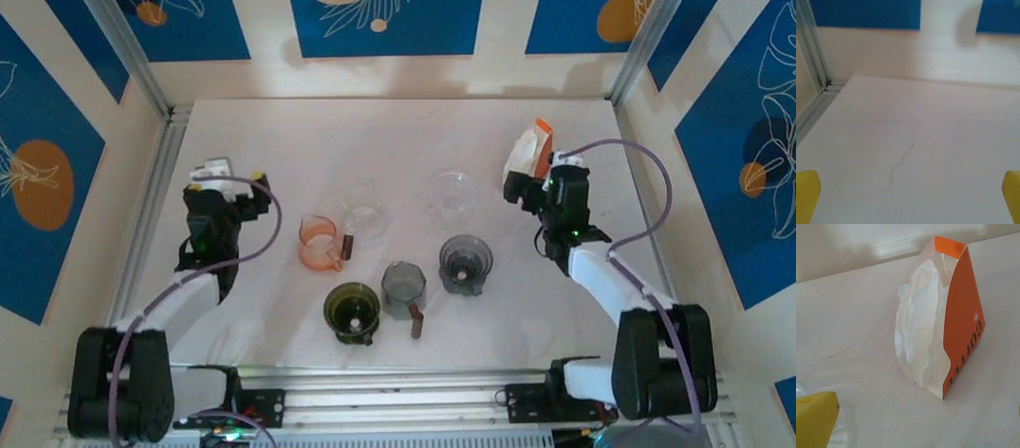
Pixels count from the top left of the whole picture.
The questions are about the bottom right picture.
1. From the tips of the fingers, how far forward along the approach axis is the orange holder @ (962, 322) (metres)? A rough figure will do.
Still 0.11 metres.
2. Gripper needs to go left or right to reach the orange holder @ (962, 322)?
right
